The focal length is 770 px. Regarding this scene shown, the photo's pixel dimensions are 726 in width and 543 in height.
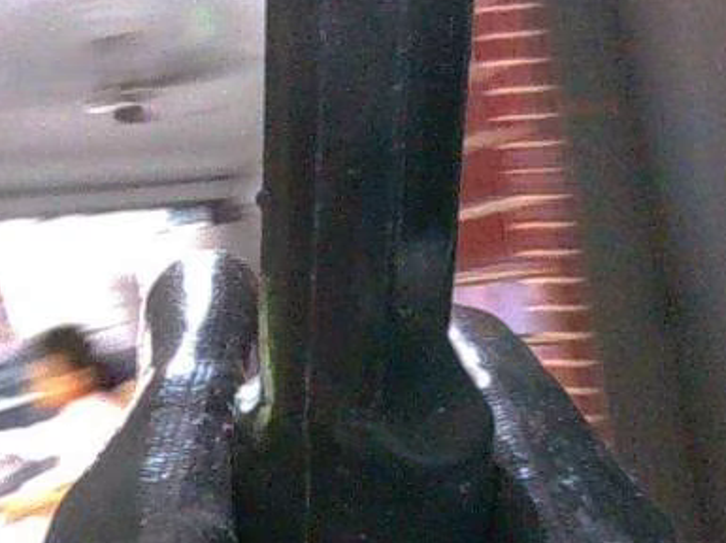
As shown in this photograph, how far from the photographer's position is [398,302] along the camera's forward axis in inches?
2.35

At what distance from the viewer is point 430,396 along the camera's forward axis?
0.062m

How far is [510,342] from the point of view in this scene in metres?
0.085

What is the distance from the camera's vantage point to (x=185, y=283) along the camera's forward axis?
97 mm

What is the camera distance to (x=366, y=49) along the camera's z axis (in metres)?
0.059

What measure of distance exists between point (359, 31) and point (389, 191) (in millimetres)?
12

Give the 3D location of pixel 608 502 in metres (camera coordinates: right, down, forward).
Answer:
(0.019, 0.018, 0.063)

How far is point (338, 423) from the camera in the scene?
6.0 centimetres

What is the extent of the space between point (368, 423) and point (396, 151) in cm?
2.1

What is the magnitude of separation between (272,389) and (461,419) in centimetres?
1.5

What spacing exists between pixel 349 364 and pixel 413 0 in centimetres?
2.8

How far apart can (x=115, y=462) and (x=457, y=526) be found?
2.9 centimetres

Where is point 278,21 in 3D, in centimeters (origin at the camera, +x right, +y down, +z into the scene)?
(-0.7, -2.0, 6.2)

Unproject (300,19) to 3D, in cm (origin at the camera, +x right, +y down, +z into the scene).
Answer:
(-0.5, -1.9, 6.0)

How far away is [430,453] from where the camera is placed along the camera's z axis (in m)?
0.060

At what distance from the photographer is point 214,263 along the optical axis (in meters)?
0.106

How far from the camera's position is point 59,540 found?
2.30 inches
